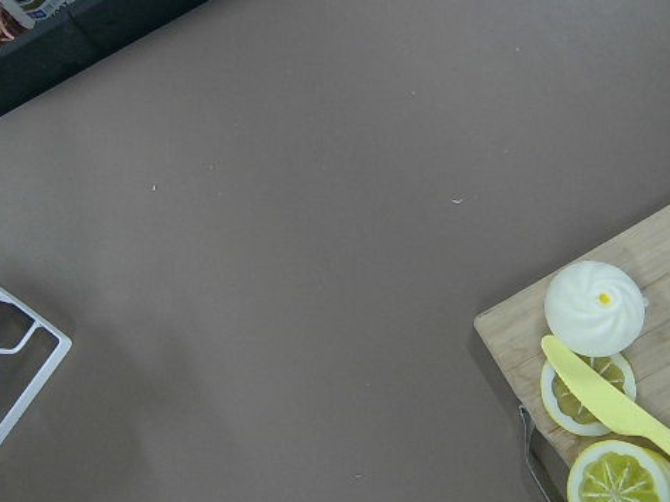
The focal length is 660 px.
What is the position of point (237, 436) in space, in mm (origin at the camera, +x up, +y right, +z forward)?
(-126, -66, 455)

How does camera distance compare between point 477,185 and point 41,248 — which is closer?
point 477,185

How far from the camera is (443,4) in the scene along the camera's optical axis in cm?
51.4

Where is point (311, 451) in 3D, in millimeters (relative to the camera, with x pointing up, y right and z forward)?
(-134, -16, 444)

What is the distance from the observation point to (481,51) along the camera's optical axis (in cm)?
49.9

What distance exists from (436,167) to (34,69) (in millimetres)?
333

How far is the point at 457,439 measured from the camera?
430mm

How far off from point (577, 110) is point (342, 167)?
17.9 centimetres

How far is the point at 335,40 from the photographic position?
523mm

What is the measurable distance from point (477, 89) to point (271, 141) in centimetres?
16.3

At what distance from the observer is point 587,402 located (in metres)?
0.398

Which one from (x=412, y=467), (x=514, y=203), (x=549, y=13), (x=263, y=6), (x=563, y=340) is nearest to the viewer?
(x=563, y=340)

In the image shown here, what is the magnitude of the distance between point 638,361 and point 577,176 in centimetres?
13.5

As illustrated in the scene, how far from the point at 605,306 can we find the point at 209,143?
12.41 inches

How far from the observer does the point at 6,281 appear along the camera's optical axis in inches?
20.37

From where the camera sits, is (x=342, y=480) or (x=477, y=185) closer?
(x=342, y=480)

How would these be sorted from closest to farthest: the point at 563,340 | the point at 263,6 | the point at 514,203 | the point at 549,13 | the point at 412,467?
the point at 563,340 → the point at 412,467 → the point at 514,203 → the point at 549,13 → the point at 263,6

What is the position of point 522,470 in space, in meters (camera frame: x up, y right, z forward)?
(-0.140, 0.120, 0.418)

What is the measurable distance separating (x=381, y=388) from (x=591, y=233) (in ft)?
0.593

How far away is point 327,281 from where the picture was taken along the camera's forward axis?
1.550 ft

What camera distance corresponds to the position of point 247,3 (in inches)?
21.48

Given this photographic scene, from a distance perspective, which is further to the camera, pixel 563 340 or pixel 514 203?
pixel 514 203

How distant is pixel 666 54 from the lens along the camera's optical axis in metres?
0.472
